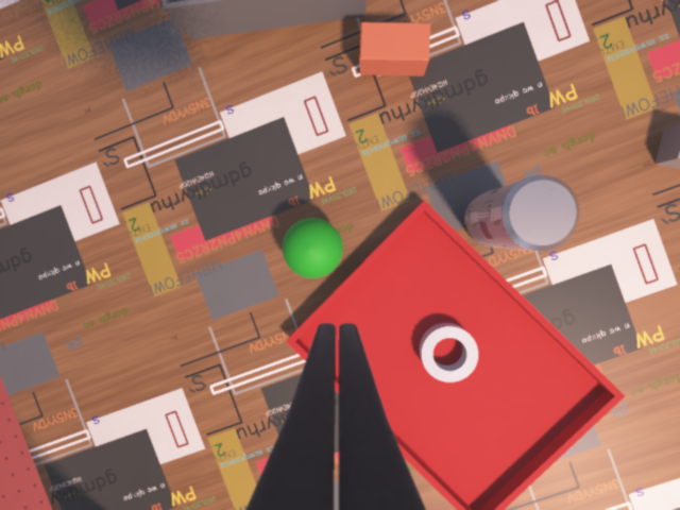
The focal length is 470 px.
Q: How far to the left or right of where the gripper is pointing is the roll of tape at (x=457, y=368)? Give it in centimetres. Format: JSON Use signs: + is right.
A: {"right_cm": 11}
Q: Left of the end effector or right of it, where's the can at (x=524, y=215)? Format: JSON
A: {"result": "right"}
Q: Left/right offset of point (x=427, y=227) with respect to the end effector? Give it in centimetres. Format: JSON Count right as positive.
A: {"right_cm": 9}
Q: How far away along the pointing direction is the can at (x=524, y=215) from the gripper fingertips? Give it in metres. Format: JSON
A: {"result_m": 0.17}
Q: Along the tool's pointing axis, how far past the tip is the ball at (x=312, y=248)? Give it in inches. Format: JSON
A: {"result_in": 10}
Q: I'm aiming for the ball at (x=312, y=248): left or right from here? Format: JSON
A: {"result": "left"}
